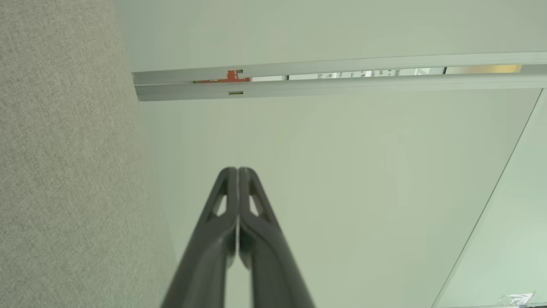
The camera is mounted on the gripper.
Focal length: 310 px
Tell me: the point at x=258, y=38 or the point at x=454, y=269, which is nearer the camera?
Answer: Pretty sure it's the point at x=258, y=38.
Work out how far the point at x=122, y=176 is from the camera's viewpoint. I need it in mm.
Answer: Depth: 308 mm.
Is the point at x=397, y=166 more in the foreground than the point at x=463, y=260?
Answer: Yes.
Which one is farther, camera-wise: the point at x=523, y=13 or the point at x=436, y=161?
Answer: I'd go with the point at x=436, y=161.
